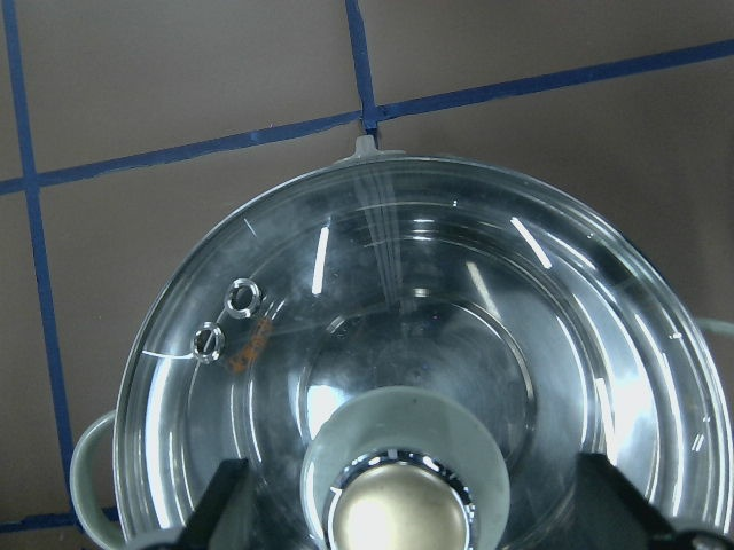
- The surface at (x=153, y=25) or the surface at (x=607, y=224): which one is nearer the camera?
- Comparing the surface at (x=153, y=25) and the surface at (x=607, y=224), the smaller distance from the camera belongs to the surface at (x=607, y=224).
- the surface at (x=484, y=32) or the surface at (x=656, y=463) nearer to camera
- Of the two, the surface at (x=484, y=32) and the surface at (x=656, y=463), the one nearest the camera is the surface at (x=656, y=463).
- How far does the camera sit from the surface at (x=416, y=63)? A rough figure will do.
- Along the camera's viewing axis, the surface at (x=416, y=63) is 344mm out.
- Roughly how far is the surface at (x=416, y=63) from the surface at (x=215, y=330) in the actual scene? A rough figure will do.
- A string stretched from the surface at (x=416, y=63) to the surface at (x=215, y=330) would measure 219mm.
- depth from camera for the surface at (x=215, y=330)
A rough figure will do.
- The camera sees the surface at (x=215, y=330) at a depth of 232mm.
